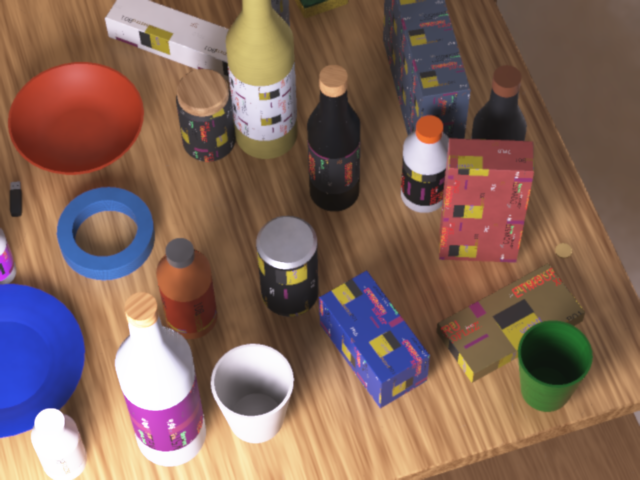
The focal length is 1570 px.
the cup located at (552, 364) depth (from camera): 1.75 m
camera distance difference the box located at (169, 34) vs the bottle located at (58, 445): 0.31 m
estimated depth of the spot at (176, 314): 1.73 m
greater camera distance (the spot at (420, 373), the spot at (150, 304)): the spot at (420, 373)
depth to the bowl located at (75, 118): 1.93 m
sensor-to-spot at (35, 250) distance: 1.84 m
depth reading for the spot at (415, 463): 1.70 m
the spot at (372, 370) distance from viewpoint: 1.69 m
